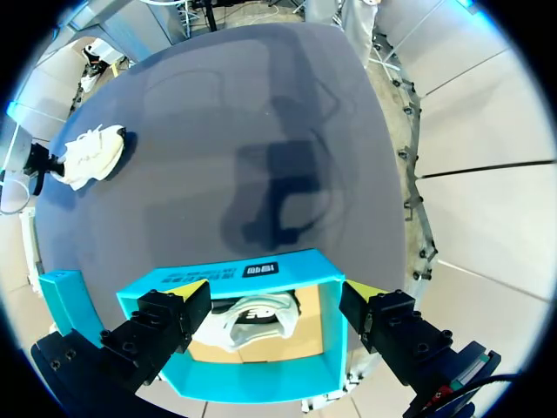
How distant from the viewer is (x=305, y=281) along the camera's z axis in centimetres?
21.9

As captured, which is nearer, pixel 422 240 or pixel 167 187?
pixel 167 187

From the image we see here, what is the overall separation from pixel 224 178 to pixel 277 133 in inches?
5.40

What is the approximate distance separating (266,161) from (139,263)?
38.2 cm

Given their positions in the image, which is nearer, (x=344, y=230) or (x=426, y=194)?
(x=344, y=230)

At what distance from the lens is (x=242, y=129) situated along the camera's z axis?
0.340 meters

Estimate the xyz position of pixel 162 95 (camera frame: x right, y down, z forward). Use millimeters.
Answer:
(-289, -296, 324)

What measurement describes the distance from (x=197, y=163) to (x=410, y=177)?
1451mm

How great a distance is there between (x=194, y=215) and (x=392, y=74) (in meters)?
1.961

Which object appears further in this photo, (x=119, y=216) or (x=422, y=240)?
(x=422, y=240)

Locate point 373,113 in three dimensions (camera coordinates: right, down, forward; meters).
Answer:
(0.232, -0.239, 0.351)

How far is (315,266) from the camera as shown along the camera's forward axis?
266mm

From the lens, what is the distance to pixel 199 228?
0.345m

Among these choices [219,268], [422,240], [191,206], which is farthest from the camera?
[422,240]

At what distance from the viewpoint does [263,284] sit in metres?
0.229

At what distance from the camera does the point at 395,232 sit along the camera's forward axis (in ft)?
1.200

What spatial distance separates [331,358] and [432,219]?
1.301 metres

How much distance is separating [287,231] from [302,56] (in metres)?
0.434

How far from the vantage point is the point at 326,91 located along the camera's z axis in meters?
0.344

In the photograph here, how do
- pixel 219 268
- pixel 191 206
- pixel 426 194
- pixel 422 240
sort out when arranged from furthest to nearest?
pixel 422 240
pixel 426 194
pixel 191 206
pixel 219 268

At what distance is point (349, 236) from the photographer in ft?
1.180

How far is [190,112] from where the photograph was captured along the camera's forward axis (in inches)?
13.08

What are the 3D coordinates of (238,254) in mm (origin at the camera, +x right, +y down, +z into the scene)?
(-77, 82, 351)
